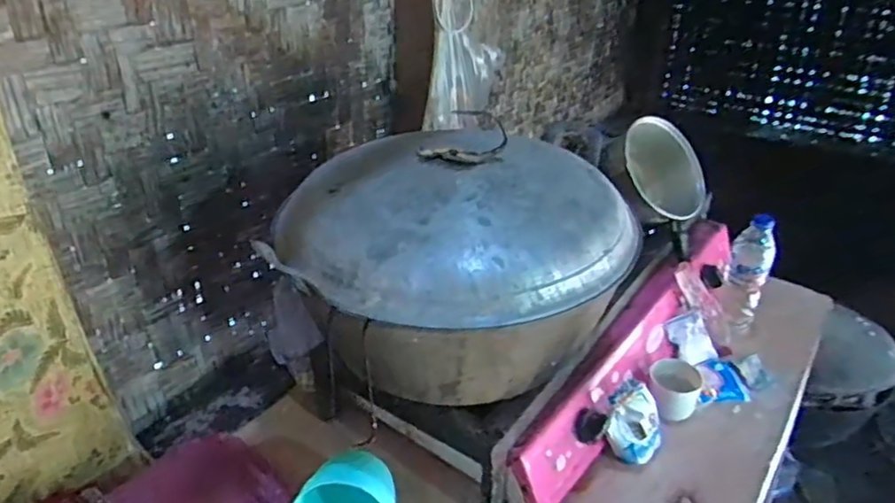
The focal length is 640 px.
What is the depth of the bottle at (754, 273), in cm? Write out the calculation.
Edge pixels: (767, 214), (730, 324)
Physical size ≈ 18.8 cm
Size in the image = √((767 - 730)² + (324 - 214)²) = 116 px
Distance = focal length × physical size / size in the image = 640 × 18.8 / 116 = 103.7 cm
